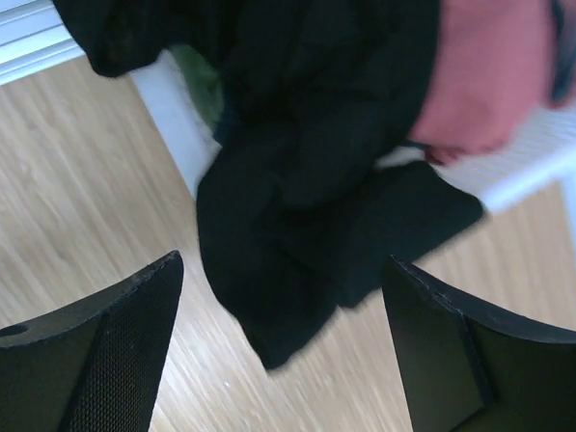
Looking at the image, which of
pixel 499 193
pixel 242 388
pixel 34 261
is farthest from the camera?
pixel 242 388

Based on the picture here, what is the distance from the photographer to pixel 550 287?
1.388ft

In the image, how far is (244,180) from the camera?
0.21m

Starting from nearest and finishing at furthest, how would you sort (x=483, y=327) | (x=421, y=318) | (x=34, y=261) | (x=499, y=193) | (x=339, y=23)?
(x=483, y=327)
(x=421, y=318)
(x=339, y=23)
(x=499, y=193)
(x=34, y=261)

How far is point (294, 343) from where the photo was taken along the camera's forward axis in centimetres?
18.9

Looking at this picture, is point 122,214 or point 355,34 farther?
point 122,214

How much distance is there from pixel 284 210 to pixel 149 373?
0.408 ft

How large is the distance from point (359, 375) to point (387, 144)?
0.777 feet

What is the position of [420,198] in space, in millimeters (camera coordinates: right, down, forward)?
(85, -11, 242)

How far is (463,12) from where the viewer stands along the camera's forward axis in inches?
8.28

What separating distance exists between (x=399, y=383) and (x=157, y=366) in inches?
13.02

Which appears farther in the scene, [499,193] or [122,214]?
[122,214]

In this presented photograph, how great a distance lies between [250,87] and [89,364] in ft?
0.55

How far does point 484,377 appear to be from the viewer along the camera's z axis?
7.5cm

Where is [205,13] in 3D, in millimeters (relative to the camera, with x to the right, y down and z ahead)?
(-41, -99, 186)

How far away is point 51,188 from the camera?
26.9 cm

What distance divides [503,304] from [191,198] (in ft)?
1.14

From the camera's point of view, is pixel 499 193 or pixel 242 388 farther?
pixel 242 388

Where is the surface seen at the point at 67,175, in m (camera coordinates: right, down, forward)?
(-0.157, -0.029, 0.270)

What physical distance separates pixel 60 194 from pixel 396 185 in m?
0.23

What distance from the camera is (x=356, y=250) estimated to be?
21.1 cm

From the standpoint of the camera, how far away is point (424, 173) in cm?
25.0

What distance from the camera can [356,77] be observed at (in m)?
0.22
